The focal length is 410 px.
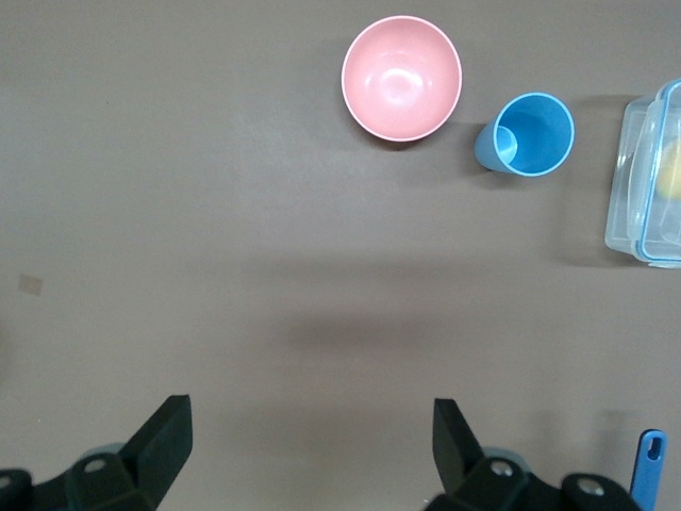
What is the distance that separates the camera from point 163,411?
5.31 inches

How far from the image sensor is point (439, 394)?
570 millimetres

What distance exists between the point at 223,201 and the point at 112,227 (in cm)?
15.2

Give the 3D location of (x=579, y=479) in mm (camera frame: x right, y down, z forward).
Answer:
(57, 54, 99)

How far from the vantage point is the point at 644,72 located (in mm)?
514

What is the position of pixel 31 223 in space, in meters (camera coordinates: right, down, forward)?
(-0.409, -0.045, 0.536)

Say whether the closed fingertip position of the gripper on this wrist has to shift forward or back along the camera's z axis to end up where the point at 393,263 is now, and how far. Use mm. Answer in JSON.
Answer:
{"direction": "forward", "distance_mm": 382}

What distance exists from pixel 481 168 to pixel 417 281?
16.8 centimetres

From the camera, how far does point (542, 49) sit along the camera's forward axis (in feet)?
1.67

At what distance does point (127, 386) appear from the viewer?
22.31 inches

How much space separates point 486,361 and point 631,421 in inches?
9.02

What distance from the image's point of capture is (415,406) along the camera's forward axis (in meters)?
0.57

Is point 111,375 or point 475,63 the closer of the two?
point 475,63

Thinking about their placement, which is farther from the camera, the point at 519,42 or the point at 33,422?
the point at 33,422

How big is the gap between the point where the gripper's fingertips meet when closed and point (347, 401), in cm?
43.1

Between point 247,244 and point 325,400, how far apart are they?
0.24 meters

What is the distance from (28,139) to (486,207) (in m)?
0.60

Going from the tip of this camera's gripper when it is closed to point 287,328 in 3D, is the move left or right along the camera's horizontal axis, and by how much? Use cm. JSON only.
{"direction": "left", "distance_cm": 6.4}

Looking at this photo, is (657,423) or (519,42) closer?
(519,42)

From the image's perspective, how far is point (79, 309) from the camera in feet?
1.81

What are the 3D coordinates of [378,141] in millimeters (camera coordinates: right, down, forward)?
(45, -148, 525)

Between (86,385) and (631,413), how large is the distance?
765 millimetres

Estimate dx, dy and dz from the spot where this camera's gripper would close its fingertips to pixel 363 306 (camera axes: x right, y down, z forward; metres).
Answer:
(0.038, 0.006, 0.389)

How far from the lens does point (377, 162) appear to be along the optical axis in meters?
0.53

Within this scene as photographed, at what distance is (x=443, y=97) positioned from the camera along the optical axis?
0.48 meters
